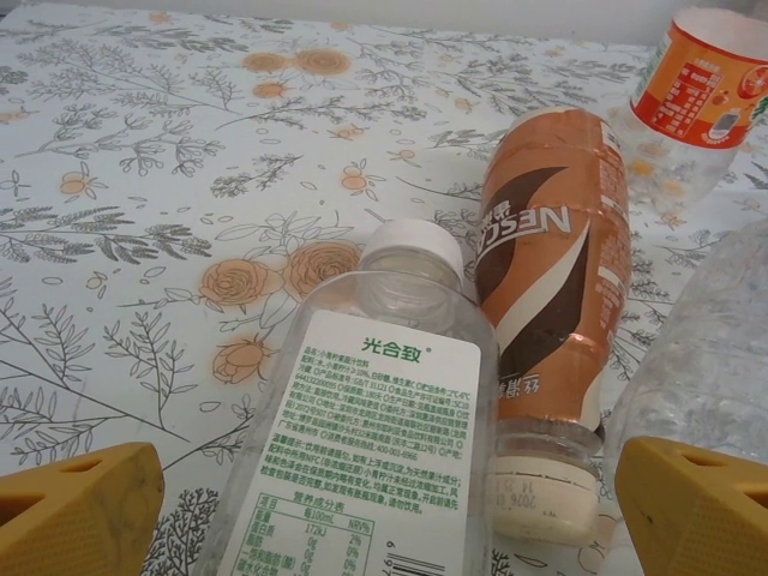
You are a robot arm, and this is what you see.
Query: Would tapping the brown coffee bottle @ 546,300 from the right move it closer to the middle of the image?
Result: yes
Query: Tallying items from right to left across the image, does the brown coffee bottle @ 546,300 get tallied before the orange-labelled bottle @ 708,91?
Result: no
